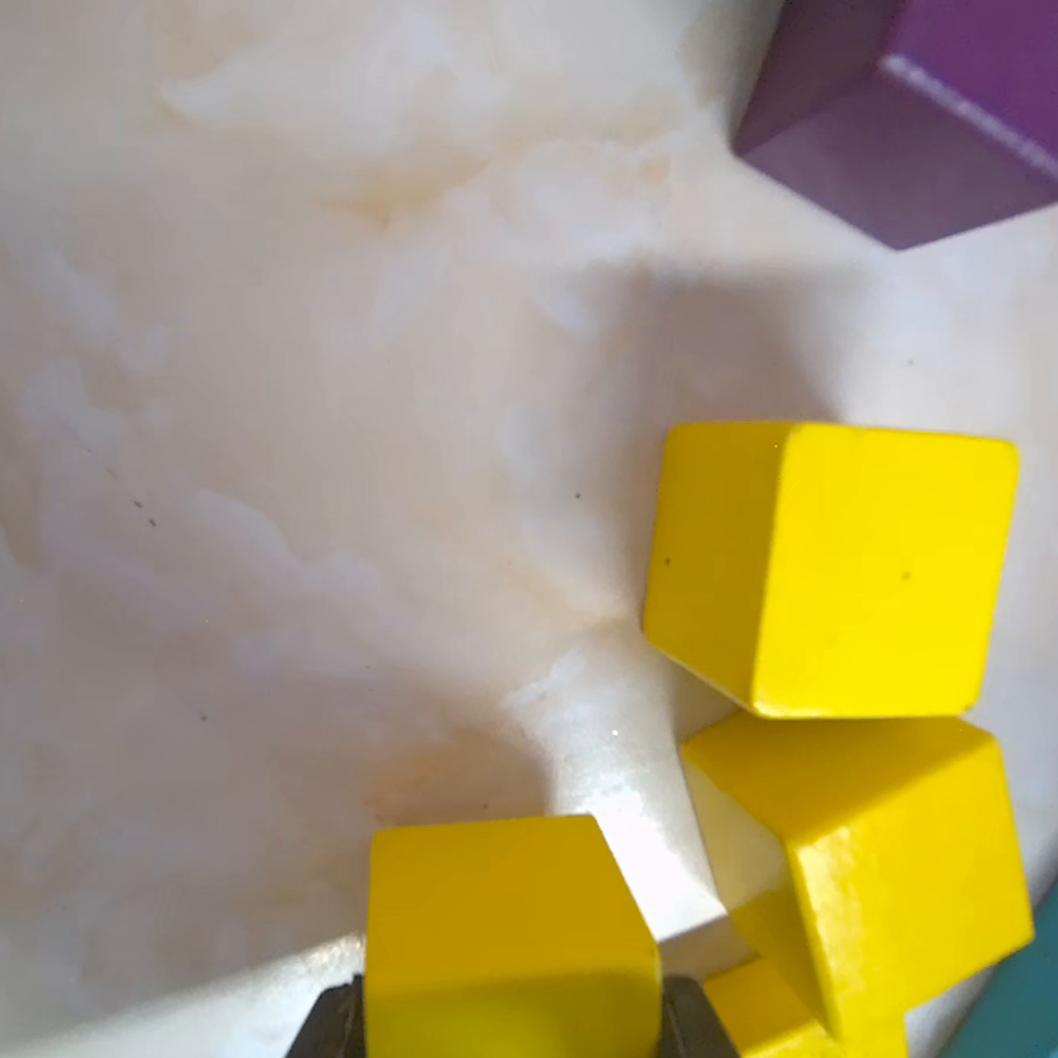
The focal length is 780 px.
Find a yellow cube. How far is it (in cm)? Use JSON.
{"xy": [508, 944], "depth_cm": 8.5}
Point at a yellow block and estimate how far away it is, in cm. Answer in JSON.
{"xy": [827, 536], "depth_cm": 8.4}
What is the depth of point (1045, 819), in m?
0.138
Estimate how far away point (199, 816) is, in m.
0.103
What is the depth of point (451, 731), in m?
0.109
